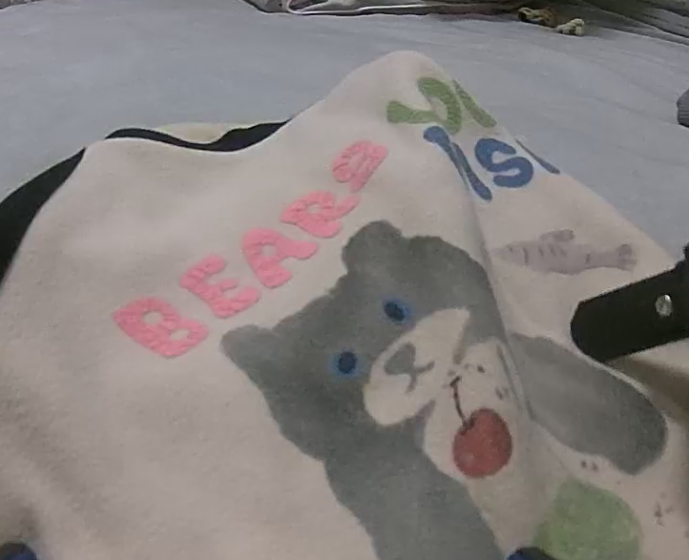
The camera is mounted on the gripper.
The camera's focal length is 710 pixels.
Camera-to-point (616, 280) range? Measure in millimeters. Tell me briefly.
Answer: Its depth is about 211mm.
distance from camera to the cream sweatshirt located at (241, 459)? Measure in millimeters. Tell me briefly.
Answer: The depth is 154mm.
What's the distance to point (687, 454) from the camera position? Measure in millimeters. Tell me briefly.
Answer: Approximately 168mm.
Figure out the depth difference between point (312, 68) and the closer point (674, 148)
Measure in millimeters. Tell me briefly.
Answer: Approximately 120mm.
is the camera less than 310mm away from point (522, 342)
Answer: Yes
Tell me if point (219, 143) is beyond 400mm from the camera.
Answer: No
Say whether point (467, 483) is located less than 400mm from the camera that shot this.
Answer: Yes
